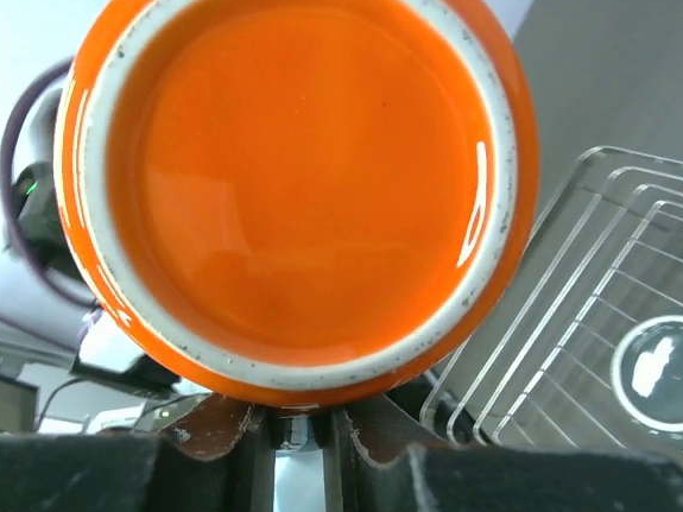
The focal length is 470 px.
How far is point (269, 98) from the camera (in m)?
0.07
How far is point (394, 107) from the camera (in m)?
0.07
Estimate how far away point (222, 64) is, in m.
0.07
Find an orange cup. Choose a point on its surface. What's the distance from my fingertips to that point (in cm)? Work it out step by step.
Where the fingertips would meet: at (303, 345), depth ≈ 14.9 cm
Orange cup: at (297, 174), depth ≈ 7.1 cm
Ahead = object depth − fingertip depth = 7.1 − 14.9 = -7.8 cm
Right of the fingertips ≈ 0.1 cm
Down from the fingertips ≈ -3.7 cm
Total distance = √(ahead² + right² + down²) = √((-7.8)² + 0.1² + (-3.7)²) = 8.6 cm
